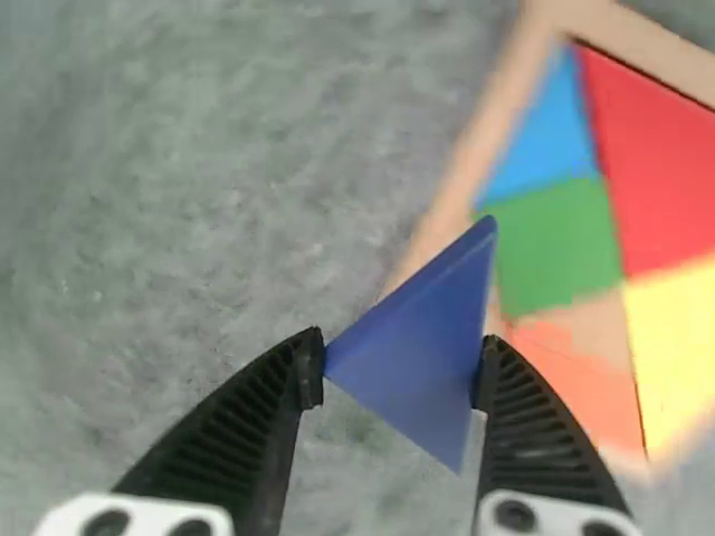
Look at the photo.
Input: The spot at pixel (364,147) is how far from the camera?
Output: I'd estimate 0.152 m.
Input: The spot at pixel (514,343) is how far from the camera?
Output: I'd estimate 0.173 m.
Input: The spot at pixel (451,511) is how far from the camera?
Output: I'd estimate 0.234 m.
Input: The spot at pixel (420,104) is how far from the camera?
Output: I'd estimate 0.146 m.
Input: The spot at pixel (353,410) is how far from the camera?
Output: I'd estimate 0.203 m.
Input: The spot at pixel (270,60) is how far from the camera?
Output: I'd estimate 0.140 m.
